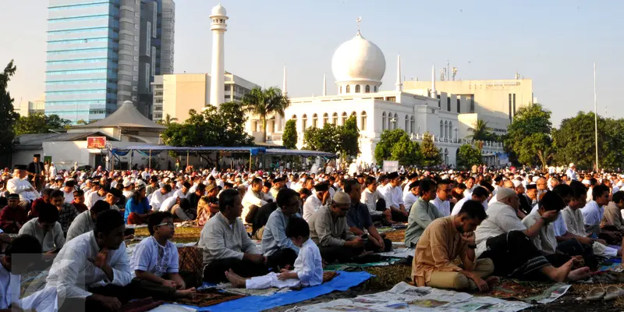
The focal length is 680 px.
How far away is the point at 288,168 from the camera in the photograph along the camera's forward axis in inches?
1874

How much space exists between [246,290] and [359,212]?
10.1 ft

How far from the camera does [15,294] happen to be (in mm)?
4621

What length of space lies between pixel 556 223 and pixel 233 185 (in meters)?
8.37

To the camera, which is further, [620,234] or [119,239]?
[620,234]

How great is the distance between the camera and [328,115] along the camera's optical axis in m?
66.1

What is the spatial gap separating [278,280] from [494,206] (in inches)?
107

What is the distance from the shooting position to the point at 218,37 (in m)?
60.1

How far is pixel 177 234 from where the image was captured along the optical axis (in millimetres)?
12344

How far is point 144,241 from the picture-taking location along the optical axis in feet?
21.0

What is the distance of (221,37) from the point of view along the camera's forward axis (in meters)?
60.2

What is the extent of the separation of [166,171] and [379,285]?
2423cm

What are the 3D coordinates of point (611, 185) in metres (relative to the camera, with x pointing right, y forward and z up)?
(7.96, 18.11, -0.78)

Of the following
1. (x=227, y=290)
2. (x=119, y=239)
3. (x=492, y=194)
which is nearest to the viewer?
(x=119, y=239)

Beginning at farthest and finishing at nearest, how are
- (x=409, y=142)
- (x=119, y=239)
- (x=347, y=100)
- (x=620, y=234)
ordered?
(x=347, y=100) → (x=409, y=142) → (x=620, y=234) → (x=119, y=239)

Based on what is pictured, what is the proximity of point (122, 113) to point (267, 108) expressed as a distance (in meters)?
14.4

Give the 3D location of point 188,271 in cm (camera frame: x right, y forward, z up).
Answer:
(-129, 712, -120)

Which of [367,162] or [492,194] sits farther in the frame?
[367,162]

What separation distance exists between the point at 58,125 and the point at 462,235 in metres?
70.1

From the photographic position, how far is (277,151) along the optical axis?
120 ft

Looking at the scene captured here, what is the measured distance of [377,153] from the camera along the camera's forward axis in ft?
172

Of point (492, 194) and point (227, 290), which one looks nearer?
point (227, 290)

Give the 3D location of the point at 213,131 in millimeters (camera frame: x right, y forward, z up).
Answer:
(-6288, 43500, 1566)
